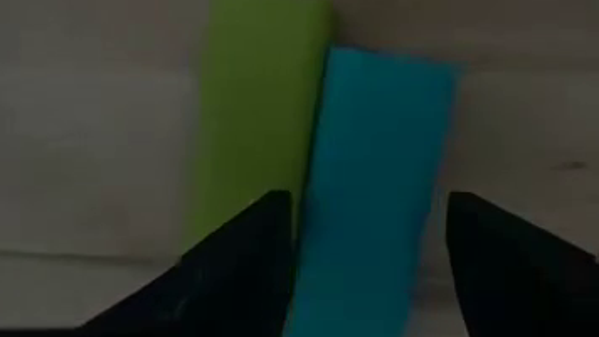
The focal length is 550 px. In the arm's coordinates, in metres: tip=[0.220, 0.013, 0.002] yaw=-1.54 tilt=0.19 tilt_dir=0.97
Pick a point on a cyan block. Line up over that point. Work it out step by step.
Cyan block: pixel (364, 213)
Going straight down, the gripper lands at: (373, 207)
Offset right in the picture ≈ -0.001 m
Offset up in the picture ≈ -0.001 m
Picture right, in the arm's axes = (cos(yaw), sin(yaw)) = (cos(-1.54), sin(-1.54)) = (0.031, -1.000)
Picture up, in the arm's axes = (-sin(yaw), cos(yaw)) = (1.000, 0.031)
Move = offset right × picture right + offset up × picture up = -0.001 × (0.031, -1.000) + (-0.001) × (1.000, 0.031) = (-0.001, 0.001) m
Target = tip + move = (0.220, 0.013) + (-0.001, 0.001) = (0.219, 0.014) m
Length of the move = √((-0.001)² + 0.001²) = 0.001 m
Already lined up (within 0.02 m)? 0.001 < 0.02, so yes
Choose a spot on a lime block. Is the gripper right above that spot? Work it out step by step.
Lime block: pixel (249, 120)
Going straight down, the gripper lands at: (373, 207)
Offset right in the picture ≈ -0.026 m
Offset up in the picture ≈ 0.016 m
Picture right, in the arm's axes = (cos(yaw), sin(yaw)) = (cos(-1.54), sin(-1.54)) = (0.031, -1.000)
Picture up, in the arm's axes = (-sin(yaw), cos(yaw)) = (1.000, 0.031)
Move = offset right × picture right + offset up × picture up = -0.026 × (0.031, -1.000) + 0.016 × (1.000, 0.031) = (0.015, 0.026) m
Target = tip + move = (0.220, 0.013) + (0.015, 0.026) = (0.235, 0.039) m
Length of the move = √(0.015² + 0.026²) = 0.030 m
Lined up (within 0.02 m)? 0.030 ≥ 0.02, so no
